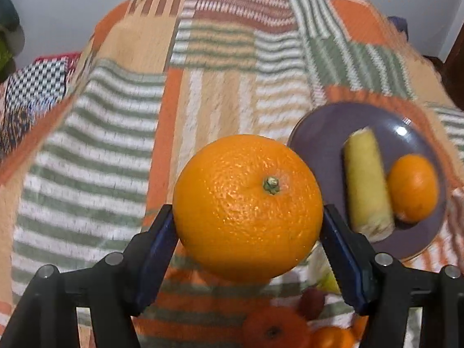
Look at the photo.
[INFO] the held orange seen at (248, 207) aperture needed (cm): 6.5
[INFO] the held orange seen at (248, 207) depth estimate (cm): 9.5
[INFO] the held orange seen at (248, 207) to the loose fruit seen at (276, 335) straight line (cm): 9.9
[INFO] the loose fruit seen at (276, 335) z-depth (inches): 4.8
